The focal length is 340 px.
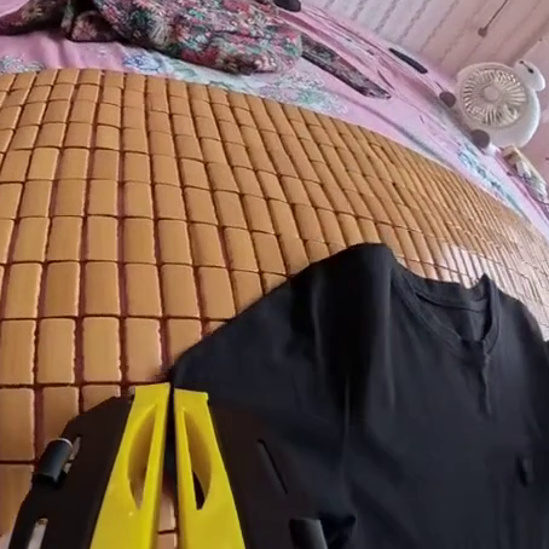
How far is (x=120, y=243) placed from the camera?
221mm

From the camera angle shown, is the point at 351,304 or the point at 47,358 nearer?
the point at 47,358

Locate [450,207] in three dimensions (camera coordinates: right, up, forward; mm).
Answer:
(275, 117, 519)

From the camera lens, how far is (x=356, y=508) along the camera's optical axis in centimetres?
18.7

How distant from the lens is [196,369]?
0.619ft

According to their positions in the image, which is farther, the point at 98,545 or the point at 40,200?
the point at 40,200

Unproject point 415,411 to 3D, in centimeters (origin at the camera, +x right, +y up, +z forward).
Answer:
(12.0, -10.1, 25.6)

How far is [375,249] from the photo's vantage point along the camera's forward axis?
0.984ft

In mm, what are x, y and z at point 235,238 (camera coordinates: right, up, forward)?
(-29, 28, 268)

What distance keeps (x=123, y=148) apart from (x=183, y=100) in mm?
127

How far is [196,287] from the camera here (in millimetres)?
227

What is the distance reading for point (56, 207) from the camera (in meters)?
0.215

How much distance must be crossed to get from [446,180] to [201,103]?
0.427 meters

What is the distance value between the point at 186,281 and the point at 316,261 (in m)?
0.114

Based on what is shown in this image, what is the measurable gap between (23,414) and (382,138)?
1.923ft

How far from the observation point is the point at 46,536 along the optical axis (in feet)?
0.144

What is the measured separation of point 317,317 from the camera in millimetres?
251

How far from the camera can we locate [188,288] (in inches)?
8.73

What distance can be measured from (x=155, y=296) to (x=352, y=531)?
0.655 feet

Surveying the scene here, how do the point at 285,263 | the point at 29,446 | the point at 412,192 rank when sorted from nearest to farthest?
the point at 29,446 < the point at 285,263 < the point at 412,192

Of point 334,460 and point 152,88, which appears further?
point 152,88

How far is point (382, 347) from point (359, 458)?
86mm

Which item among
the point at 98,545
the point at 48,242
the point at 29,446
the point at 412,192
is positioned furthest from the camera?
the point at 412,192
